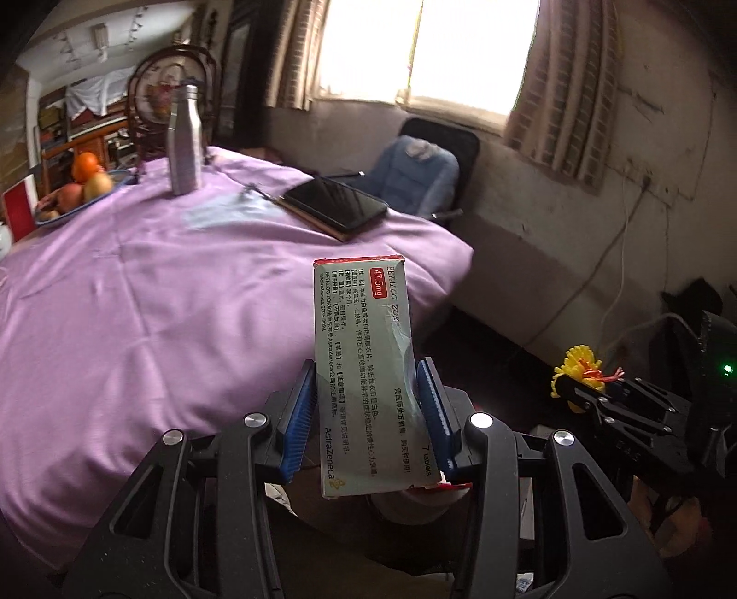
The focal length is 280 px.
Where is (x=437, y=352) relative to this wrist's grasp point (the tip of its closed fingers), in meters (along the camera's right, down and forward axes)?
(0.303, 0.222, 1.096)

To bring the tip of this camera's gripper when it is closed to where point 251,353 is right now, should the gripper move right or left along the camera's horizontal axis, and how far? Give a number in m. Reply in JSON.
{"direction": "left", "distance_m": 0.079}

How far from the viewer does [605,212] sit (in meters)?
0.687

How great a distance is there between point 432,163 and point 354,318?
0.910 m

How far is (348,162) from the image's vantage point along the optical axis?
133.2 cm

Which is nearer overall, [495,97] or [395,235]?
[395,235]

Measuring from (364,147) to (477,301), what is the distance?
886 millimetres

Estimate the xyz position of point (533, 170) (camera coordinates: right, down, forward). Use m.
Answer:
(0.579, -0.442, 0.814)

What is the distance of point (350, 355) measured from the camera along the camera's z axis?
112mm

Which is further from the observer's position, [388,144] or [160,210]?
[388,144]

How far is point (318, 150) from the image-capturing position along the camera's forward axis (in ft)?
4.680

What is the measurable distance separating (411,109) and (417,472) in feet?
4.055

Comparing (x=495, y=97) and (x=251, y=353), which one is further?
(x=495, y=97)

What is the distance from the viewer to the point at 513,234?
0.965 metres

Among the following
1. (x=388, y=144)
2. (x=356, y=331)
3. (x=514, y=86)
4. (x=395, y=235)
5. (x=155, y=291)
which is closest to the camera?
(x=356, y=331)

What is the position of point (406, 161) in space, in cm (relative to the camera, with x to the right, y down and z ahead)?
(13.9, -49.9, 96.8)

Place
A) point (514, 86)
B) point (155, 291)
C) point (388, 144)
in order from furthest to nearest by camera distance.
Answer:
point (388, 144) → point (514, 86) → point (155, 291)

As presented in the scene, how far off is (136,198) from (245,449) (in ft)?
1.997

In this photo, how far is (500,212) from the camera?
96.5cm

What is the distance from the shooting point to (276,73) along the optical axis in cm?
111.3

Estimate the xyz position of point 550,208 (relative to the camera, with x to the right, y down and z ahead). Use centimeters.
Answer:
(64.3, -30.7, 83.0)

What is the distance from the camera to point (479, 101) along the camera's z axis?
0.807 meters

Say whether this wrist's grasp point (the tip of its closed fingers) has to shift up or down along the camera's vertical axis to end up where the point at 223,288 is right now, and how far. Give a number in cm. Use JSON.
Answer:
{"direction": "up", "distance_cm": 4.1}

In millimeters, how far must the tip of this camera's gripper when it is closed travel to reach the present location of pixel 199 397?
107

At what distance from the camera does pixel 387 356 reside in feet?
0.365

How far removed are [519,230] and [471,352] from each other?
0.591 meters

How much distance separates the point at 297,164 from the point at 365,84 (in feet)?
2.266
